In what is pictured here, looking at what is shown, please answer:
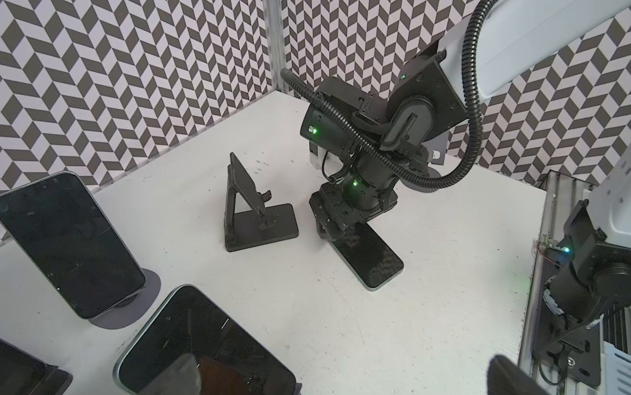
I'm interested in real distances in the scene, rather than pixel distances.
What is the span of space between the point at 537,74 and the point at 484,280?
38.2cm

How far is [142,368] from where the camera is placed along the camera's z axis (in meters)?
0.201

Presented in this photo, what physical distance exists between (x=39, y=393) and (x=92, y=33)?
475 millimetres

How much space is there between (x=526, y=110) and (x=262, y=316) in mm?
605

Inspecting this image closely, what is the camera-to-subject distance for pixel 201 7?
0.625 metres

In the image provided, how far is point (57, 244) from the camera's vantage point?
330 millimetres

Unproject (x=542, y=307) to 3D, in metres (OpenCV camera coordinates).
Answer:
(0.309, 0.139, 0.381)

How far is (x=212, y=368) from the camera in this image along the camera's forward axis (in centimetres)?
23.5

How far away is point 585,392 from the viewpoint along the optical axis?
317 millimetres

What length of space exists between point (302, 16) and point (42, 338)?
2.442ft

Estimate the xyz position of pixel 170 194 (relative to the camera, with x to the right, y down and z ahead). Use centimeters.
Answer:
(-26.0, -0.3, 55.7)

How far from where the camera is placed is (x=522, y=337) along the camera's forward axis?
0.364 meters

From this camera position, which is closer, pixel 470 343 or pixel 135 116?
pixel 470 343

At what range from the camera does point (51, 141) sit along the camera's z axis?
20.31 inches

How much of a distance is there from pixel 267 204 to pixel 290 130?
0.233 metres

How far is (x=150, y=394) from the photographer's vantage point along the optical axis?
75mm

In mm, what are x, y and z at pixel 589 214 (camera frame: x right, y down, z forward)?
(322, 17, 325)

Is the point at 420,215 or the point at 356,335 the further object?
the point at 420,215

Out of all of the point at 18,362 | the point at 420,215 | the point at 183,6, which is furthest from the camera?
the point at 183,6

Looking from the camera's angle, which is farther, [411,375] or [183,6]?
[183,6]

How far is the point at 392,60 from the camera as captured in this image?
2.195ft

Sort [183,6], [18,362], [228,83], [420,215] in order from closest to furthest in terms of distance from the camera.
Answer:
[18,362] < [420,215] < [183,6] < [228,83]

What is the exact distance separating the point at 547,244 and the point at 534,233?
0.109ft
